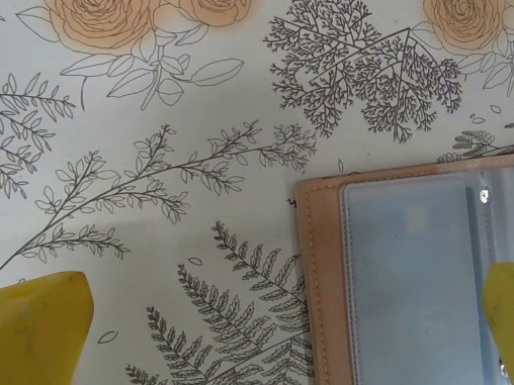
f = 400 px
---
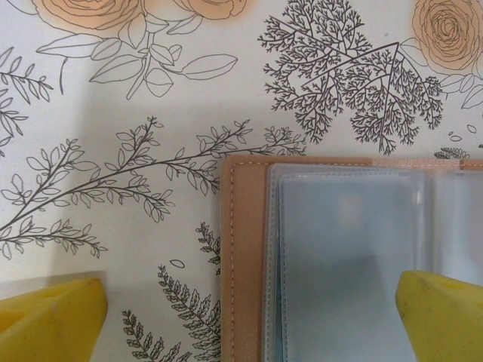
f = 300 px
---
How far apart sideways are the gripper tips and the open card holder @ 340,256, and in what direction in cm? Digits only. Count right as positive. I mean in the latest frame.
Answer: 3
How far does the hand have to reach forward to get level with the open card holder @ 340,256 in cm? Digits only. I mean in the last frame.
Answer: 2
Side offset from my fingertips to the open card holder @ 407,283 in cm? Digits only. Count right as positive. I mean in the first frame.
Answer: 5
